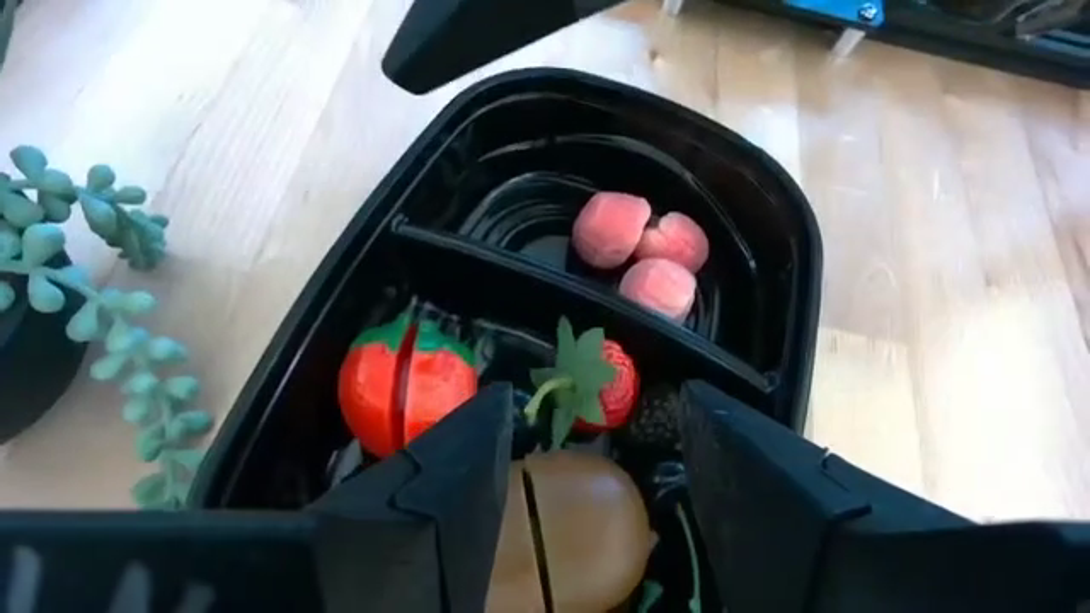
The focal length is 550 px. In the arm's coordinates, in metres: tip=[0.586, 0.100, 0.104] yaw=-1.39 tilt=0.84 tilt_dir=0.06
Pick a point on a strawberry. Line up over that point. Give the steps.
Strawberry: pixel (596, 383)
Where the gripper would land: (562, 466)
Gap right in the image ≈ 0.013 m
Gap up in the image ≈ 0.029 m
Image right, in the arm's axes = (cos(yaw), sin(yaw)) = (cos(-1.39), sin(-1.39)) = (0.180, -0.984)
Image up, in the arm's axes = (-sin(yaw), cos(yaw)) = (0.984, 0.180)
Move = gap right * image right + gap up * image up = 0.013 * (0.180, -0.984) + 0.029 * (0.984, 0.180) = (0.031, -0.008) m
New position = tip + move = (0.586, 0.100) + (0.031, -0.008) = (0.617, 0.092) m
Length of the move = sqrt(0.031^2 + (-0.008)^2) = 0.032 m
Lined up already (within 0.02 m)? 0.032 >= 0.02, so no
